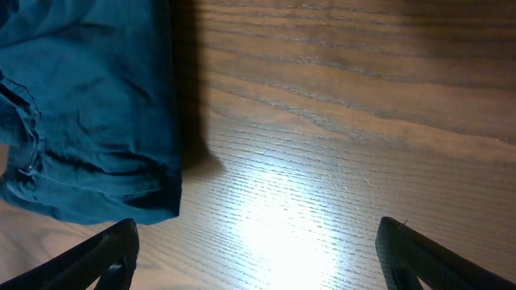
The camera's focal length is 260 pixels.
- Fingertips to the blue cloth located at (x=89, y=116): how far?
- approximately 0.188 meters
